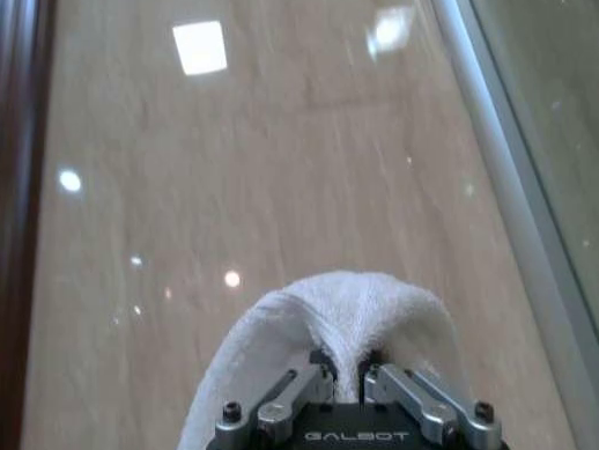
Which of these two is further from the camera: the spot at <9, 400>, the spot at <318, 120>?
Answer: spot at <318, 120>
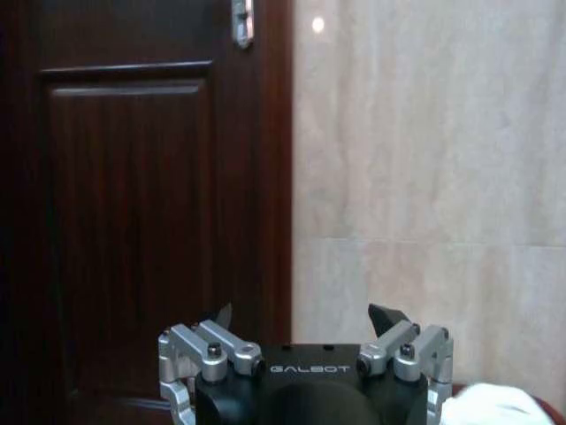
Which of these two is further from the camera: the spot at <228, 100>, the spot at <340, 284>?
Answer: spot at <228, 100>
